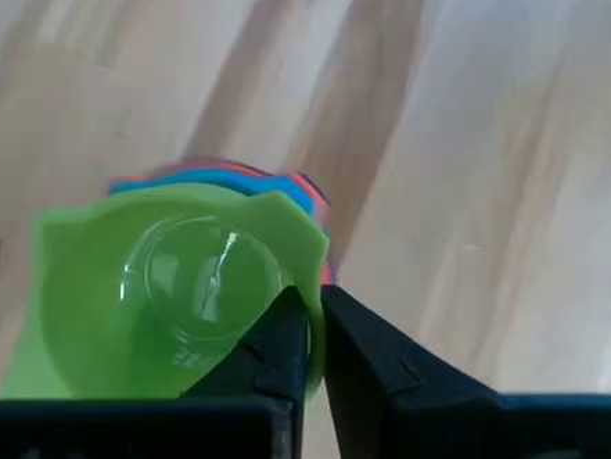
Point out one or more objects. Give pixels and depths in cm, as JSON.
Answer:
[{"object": "green measuring cup", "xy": [161, 302], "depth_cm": 11.8}]

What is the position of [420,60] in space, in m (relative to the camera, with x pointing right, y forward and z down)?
(0.058, 0.232, -0.086)

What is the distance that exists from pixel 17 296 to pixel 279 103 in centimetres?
15.1

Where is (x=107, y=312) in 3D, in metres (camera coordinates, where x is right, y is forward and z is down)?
(-0.049, 0.108, 0.021)

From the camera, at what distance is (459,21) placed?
0.780 feet

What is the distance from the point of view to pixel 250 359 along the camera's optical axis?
0.222 feet

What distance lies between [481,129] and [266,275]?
0.540 ft

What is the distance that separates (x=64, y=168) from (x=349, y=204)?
0.136 meters

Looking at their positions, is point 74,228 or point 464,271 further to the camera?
point 464,271

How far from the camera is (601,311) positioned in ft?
0.752

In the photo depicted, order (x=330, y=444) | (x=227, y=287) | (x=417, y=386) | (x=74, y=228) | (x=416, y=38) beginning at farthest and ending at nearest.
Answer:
(x=416, y=38)
(x=330, y=444)
(x=227, y=287)
(x=74, y=228)
(x=417, y=386)

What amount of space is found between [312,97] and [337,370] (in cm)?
16.4

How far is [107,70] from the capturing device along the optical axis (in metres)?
0.210

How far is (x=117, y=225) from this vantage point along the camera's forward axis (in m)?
0.102

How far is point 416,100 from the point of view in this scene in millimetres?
229

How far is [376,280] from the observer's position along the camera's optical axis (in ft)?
0.708

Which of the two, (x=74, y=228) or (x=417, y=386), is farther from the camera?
(x=74, y=228)

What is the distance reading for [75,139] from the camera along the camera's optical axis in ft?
0.669
